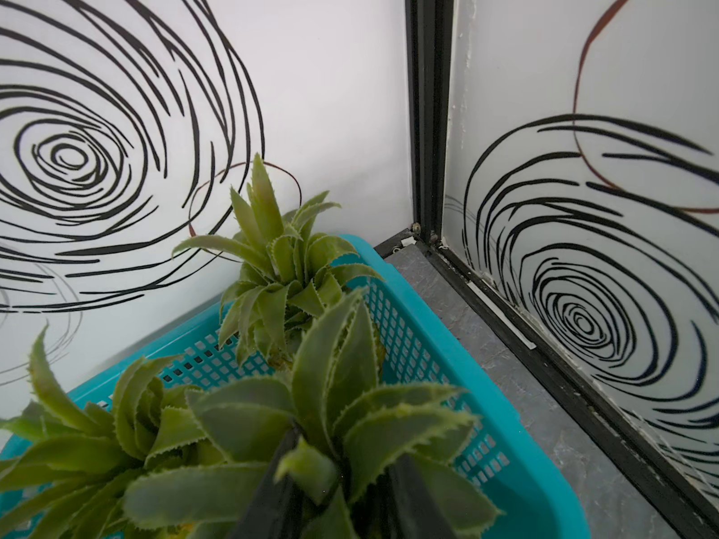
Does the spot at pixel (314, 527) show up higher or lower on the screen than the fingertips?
Lower

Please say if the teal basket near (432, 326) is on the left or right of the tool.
Right

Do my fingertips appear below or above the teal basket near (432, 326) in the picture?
Below

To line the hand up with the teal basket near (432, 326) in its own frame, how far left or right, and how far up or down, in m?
Right 0.065m and down 0.048m

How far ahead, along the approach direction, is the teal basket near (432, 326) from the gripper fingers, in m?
Approximately 0.119m

